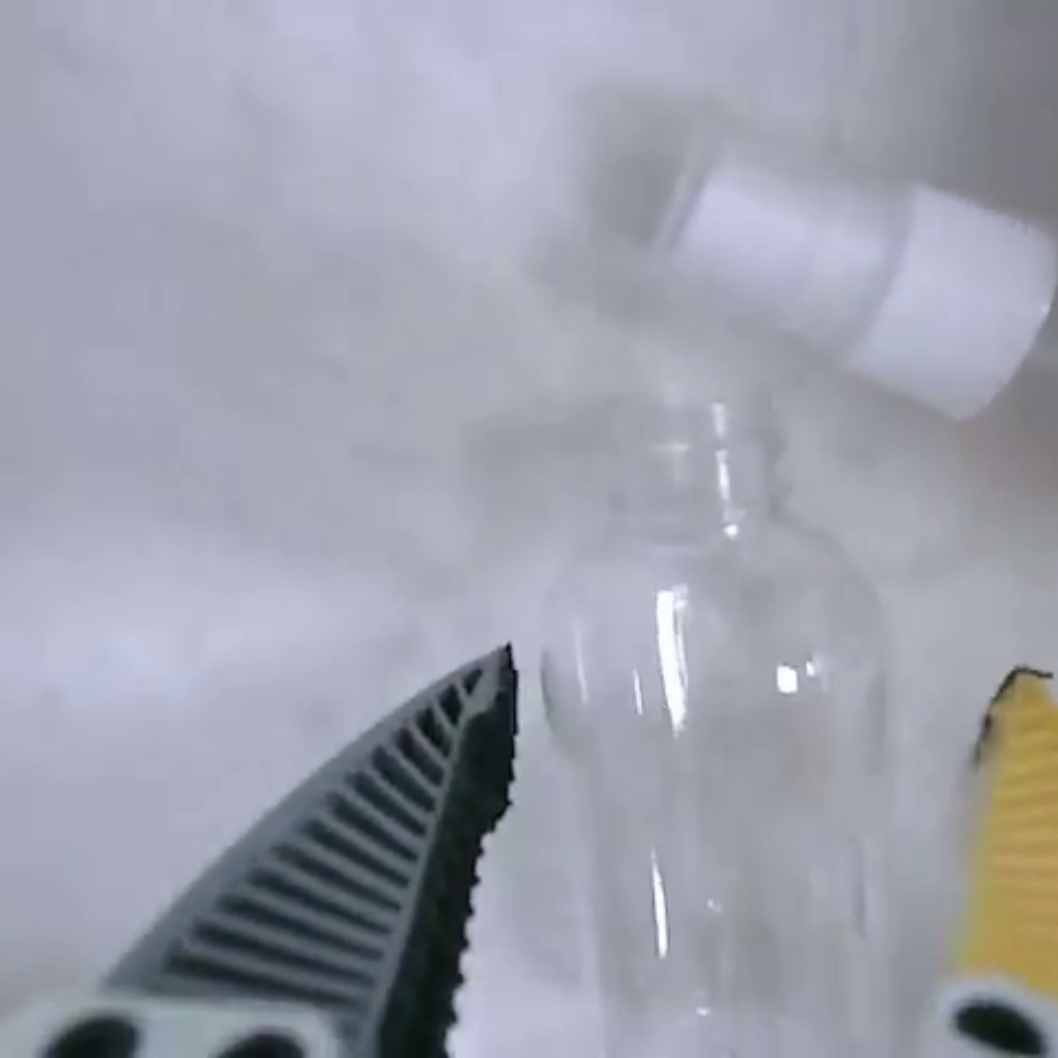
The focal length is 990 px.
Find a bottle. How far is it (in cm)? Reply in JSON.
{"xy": [715, 649], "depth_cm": 13.6}
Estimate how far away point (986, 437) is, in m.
0.139
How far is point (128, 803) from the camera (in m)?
0.151
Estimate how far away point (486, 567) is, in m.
0.142
